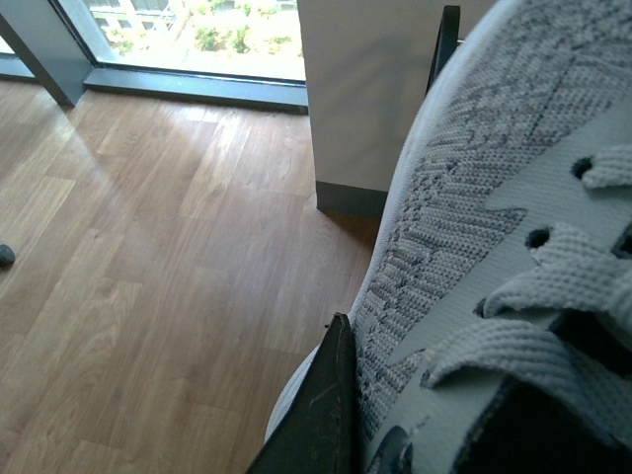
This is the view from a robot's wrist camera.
Of point (223,404) and point (17,243), the one sitting further away is point (17,243).
Of point (429,401) and point (71,171), the one sitting further away is point (71,171).
Of point (25,141) and point (237,235), the one sitting further away is point (25,141).
The segment joining point (130,167) and point (223,404) has a length of 69 cm.
From the viewpoint of this photo, point (130,167) is 106 cm away.
